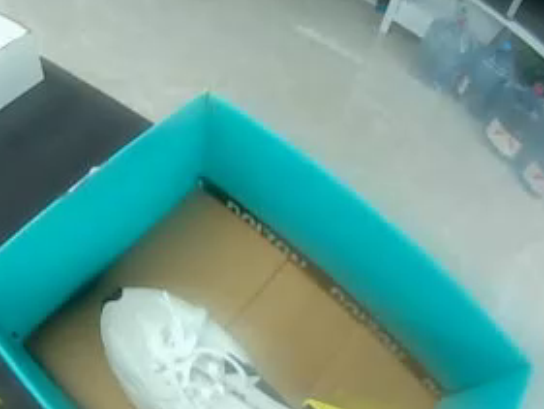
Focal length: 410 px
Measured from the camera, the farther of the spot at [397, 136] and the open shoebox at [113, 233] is the spot at [397, 136].
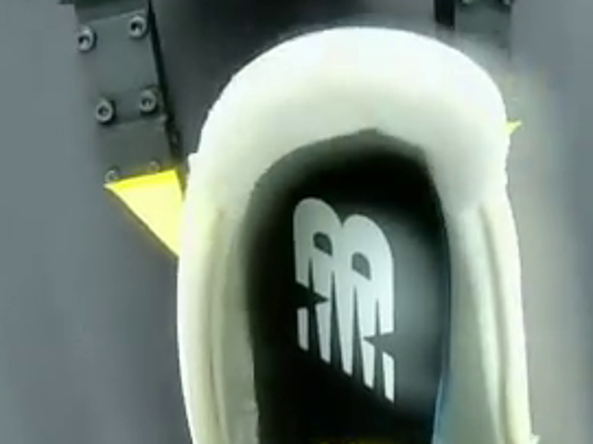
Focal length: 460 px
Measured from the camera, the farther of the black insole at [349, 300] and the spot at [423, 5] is the spot at [423, 5].
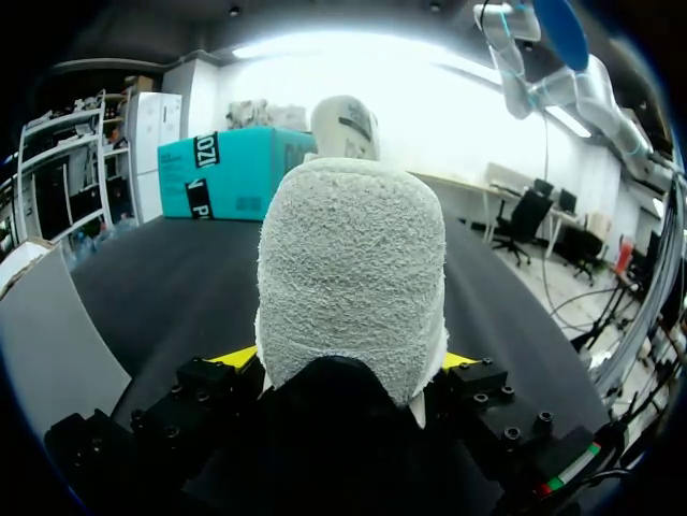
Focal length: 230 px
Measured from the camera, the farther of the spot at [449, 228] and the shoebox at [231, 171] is the spot at [449, 228].
